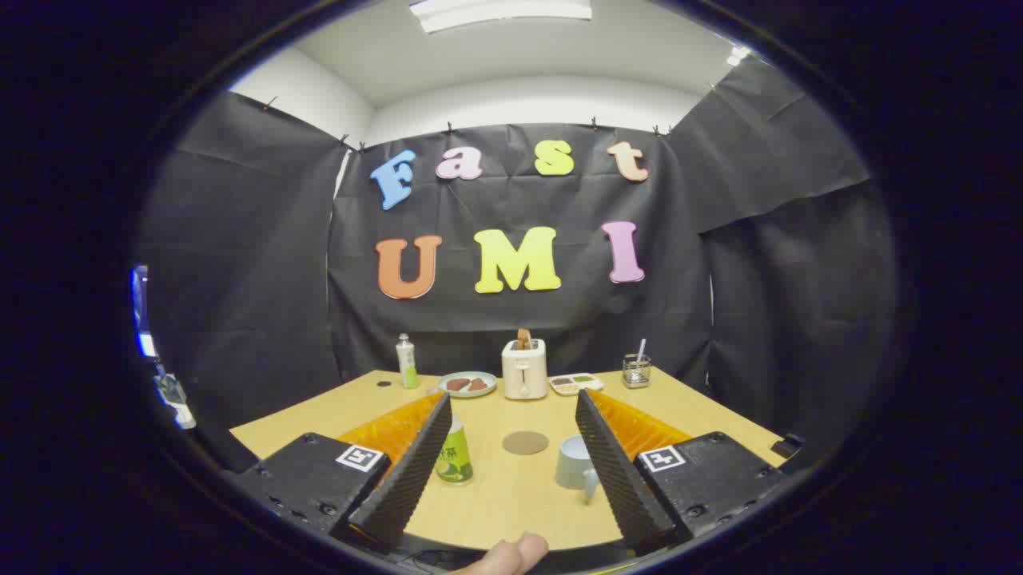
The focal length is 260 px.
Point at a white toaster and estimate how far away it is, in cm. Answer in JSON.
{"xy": [523, 368], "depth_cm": 67.6}
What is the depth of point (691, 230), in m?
1.005
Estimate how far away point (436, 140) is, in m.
1.111
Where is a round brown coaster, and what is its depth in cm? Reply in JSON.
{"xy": [525, 442], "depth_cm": 43.2}
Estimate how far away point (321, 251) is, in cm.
92.0
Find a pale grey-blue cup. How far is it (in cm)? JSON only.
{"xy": [575, 461], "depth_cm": 26.5}
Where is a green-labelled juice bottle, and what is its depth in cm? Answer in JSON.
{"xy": [455, 457], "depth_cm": 28.0}
